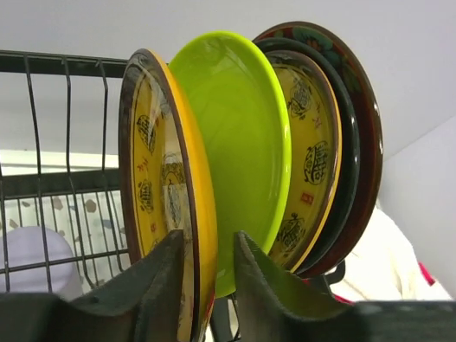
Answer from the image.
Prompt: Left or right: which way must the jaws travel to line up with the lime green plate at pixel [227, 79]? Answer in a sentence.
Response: Measured against the claw, the lime green plate at pixel [227, 79] lies right.

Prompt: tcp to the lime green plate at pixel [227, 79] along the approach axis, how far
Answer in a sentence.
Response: Looking down the gripper's axis, the fingertips are behind the lime green plate at pixel [227, 79] by 8.6cm.

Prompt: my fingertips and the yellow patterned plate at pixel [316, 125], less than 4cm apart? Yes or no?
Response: No

